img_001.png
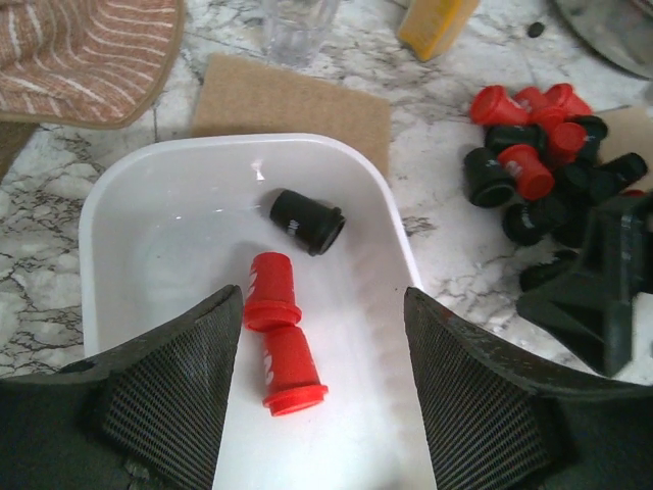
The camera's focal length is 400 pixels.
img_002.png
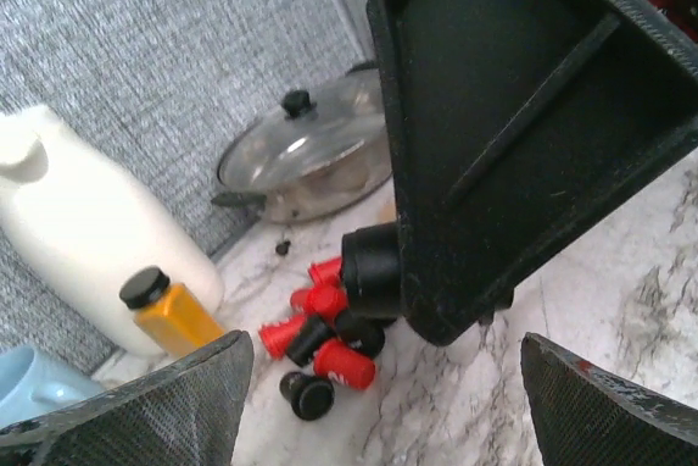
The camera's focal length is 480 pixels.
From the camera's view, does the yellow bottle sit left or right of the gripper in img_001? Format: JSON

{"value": "right"}

